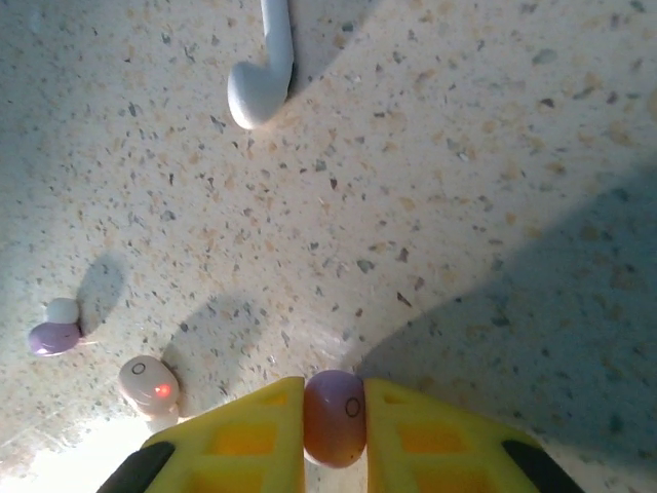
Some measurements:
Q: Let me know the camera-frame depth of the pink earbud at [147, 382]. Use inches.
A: Looks like 5.0in.
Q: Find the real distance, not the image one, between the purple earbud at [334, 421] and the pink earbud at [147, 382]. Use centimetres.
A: Roughly 7.2cm in a straight line.
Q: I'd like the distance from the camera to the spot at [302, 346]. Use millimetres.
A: The spot at [302, 346] sits about 108mm away.
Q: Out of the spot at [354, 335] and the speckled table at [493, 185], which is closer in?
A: Looks like the speckled table at [493, 185].
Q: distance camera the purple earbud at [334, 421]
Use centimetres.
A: That's 8.6cm.
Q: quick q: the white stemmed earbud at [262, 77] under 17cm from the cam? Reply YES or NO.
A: YES
